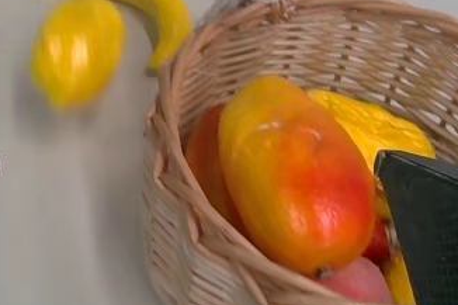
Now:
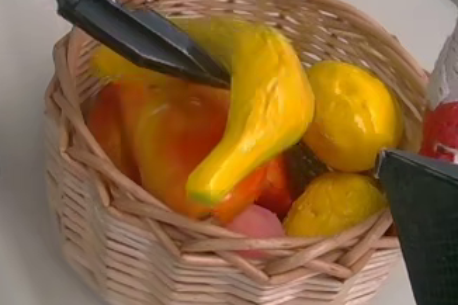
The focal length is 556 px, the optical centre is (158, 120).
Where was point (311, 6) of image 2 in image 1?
[446, 40]
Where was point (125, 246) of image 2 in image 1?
[211, 285]
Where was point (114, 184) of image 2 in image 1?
[205, 220]
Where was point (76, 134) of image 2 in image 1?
[172, 161]
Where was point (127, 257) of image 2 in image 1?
[211, 296]
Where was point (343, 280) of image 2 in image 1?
out of view
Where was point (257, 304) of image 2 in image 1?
out of view
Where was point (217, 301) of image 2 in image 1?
out of view
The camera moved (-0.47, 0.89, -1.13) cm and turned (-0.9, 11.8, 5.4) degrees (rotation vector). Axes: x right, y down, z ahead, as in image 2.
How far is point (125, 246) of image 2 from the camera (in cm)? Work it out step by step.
Same point in image 1: (211, 285)
Lens distortion: small
With the camera's turn undone = (211, 285) rotated by (0.9, -11.8, -5.4) degrees = (111, 275)
Parallax in y = 275 − 246 = 29 px
Pixels from centre = 275 − 120 = 155 px
Depth = (focal length × move down − pixels from centre × move ahead) ÷ parallax = (556 × 0.89 − 155 × (-1.13)) ÷ 29 = (494.84 − (-175.15)) ÷ 29 = 669.99 ÷ 29 = 23.1 cm
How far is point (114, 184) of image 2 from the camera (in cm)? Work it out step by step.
Same point in image 1: (205, 220)
Lens distortion: small
With the camera's turn undone = (205, 220) rotated by (0.9, -11.8, -5.4) degrees = (99, 212)
Parallax in y = 212 − 184 = 28 px
Pixels from centre = 212 − 120 = 92 px
Depth = (focal length × move down − pixels from centre × move ahead) ÷ parallax = (556 × 0.89 − 92 × (-1.13)) ÷ 28 = (494.84 − (-103.96)) ÷ 28 = 598.8 ÷ 28 = 21.4 cm
